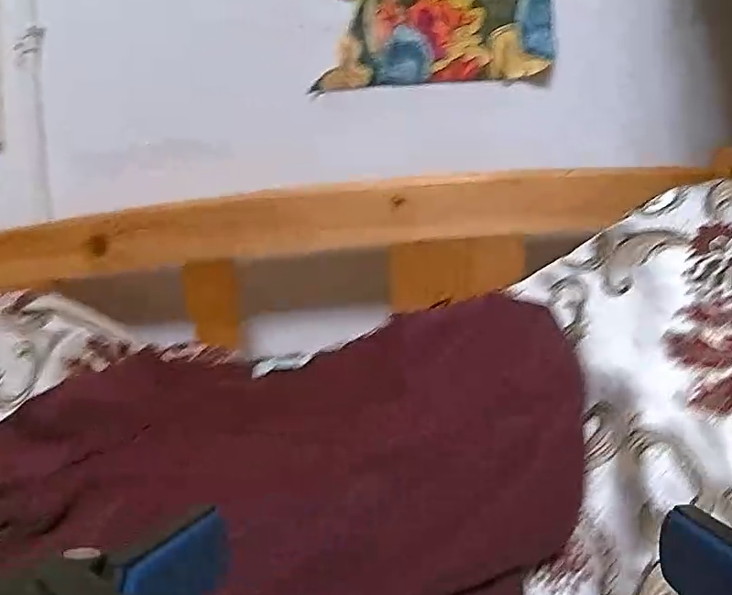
**Question:** Camera distance of pixel (202, 181)? Roughly is fine.
**Answer:** 66 centimeters.

**Question:** pixel (721, 291) further than 18 centimeters from cam
**Answer:** Yes.

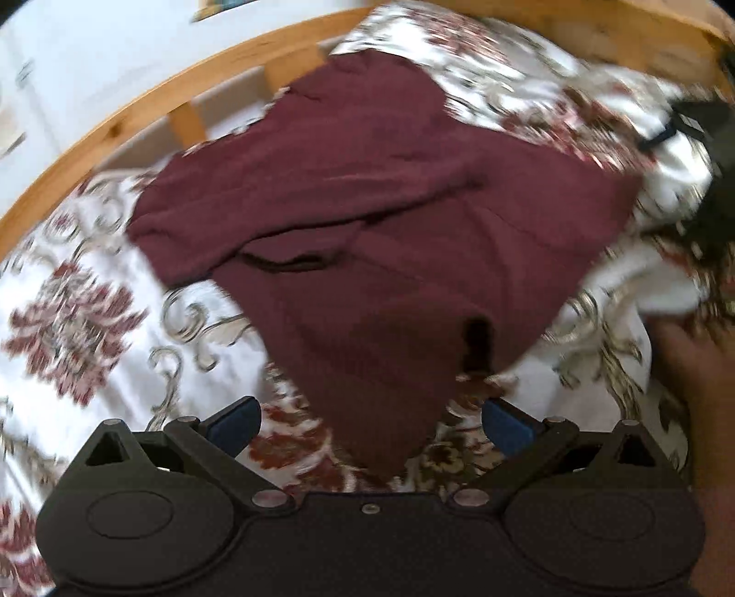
**Question:** Camera distance of pixel (288, 102)? Roughly is fine.
**Answer:** 45 centimeters.

**Question:** pixel (453, 76) further than 20 centimeters from cam
**Answer:** Yes.

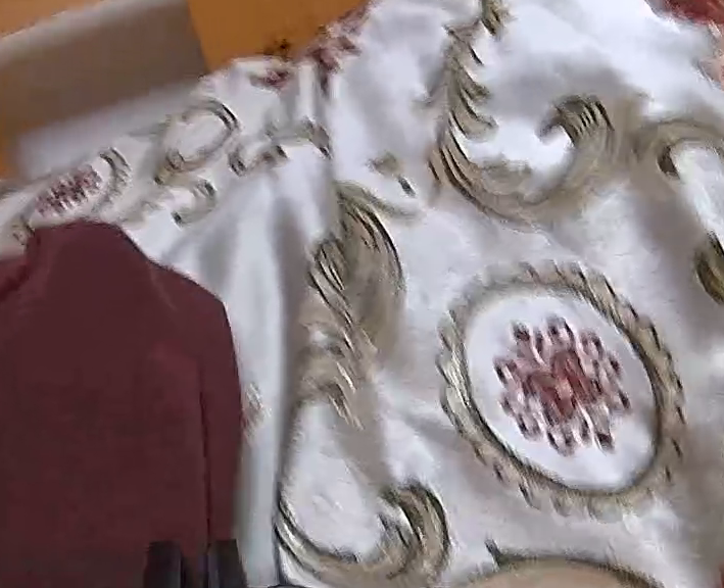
**Question:** Camera distance of pixel (91, 500)? Roughly is fine.
**Answer:** 15 centimeters.

**Question:** pixel (353, 352) further than 40 centimeters from cam
**Answer:** No.

